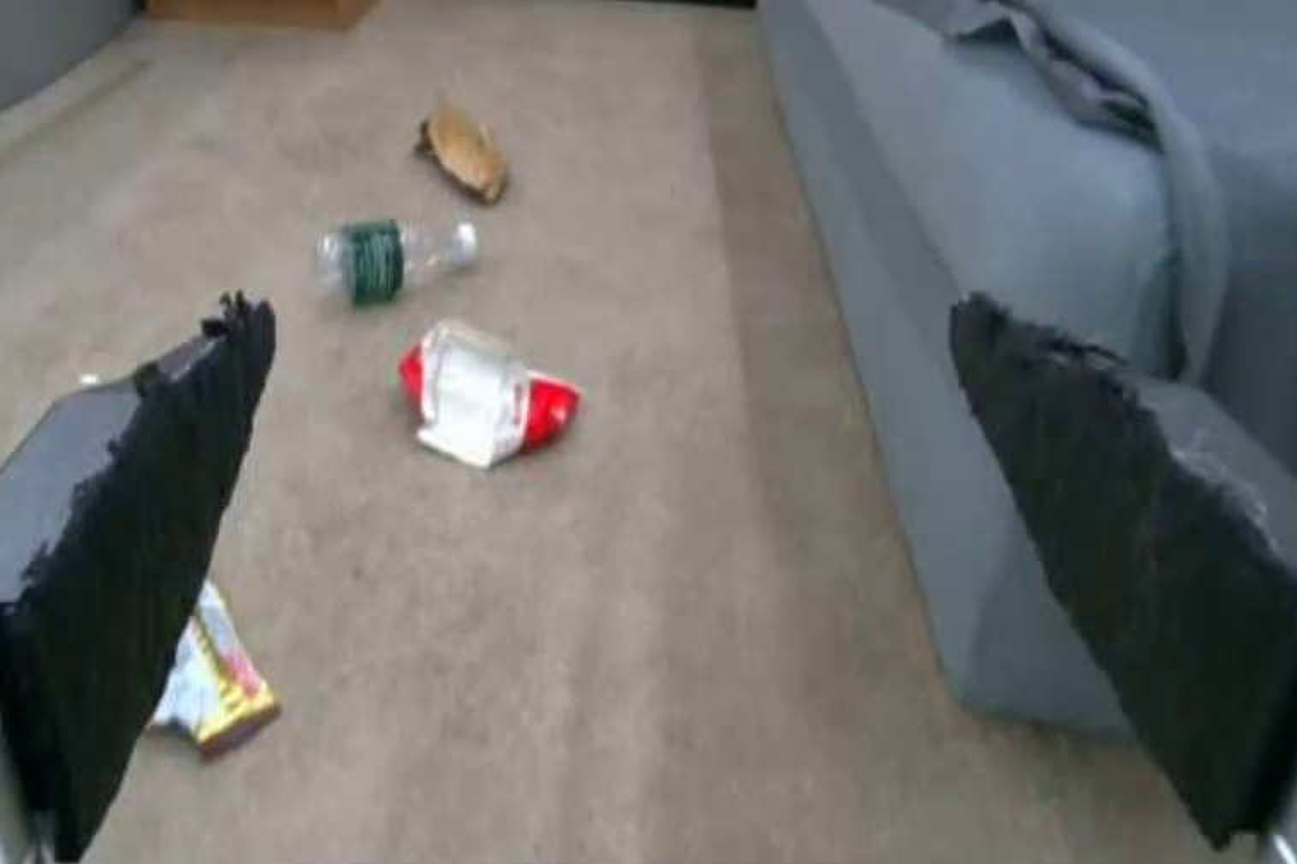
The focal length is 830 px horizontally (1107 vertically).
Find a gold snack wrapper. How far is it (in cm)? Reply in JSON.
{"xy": [219, 702], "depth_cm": 52.2}
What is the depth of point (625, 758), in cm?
51.8
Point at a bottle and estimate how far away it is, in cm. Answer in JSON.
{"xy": [368, 262], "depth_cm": 86.3}
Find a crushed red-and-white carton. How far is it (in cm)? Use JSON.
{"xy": [488, 408], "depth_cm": 72.0}
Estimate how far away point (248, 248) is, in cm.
97.3
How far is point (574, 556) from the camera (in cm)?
64.1
